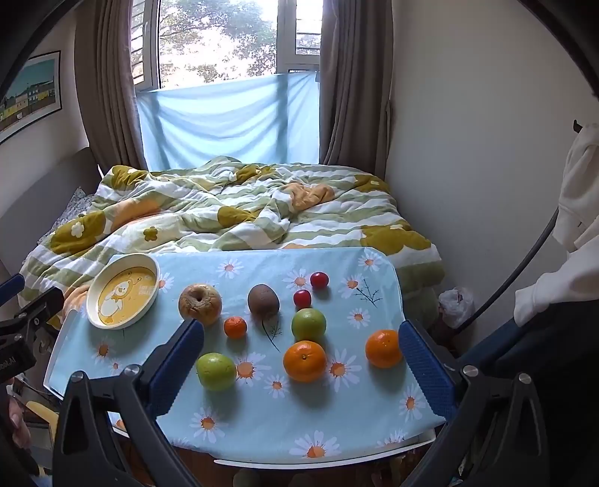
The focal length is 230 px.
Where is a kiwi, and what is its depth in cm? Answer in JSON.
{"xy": [262, 301], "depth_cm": 35.4}
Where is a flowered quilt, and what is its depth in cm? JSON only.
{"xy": [150, 202], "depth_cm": 87.5}
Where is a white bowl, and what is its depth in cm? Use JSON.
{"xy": [134, 293], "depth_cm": 38.1}
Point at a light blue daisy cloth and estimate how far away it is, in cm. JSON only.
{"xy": [362, 410], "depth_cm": 25.4}
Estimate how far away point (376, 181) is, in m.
1.153
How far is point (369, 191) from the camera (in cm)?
107.1
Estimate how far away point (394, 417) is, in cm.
23.9
